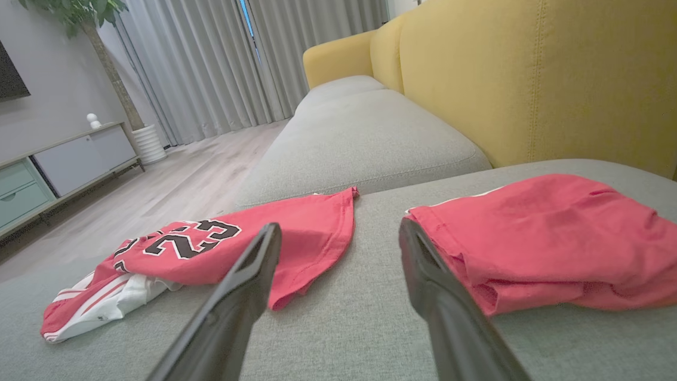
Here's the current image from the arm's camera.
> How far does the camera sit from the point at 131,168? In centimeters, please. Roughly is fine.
~295 cm.
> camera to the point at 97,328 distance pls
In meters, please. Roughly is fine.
~0.27 m.
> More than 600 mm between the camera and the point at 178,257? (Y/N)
N.
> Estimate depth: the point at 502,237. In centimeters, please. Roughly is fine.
~21 cm.
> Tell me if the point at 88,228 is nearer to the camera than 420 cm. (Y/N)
Y.
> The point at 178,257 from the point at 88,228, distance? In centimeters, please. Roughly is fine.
~197 cm.
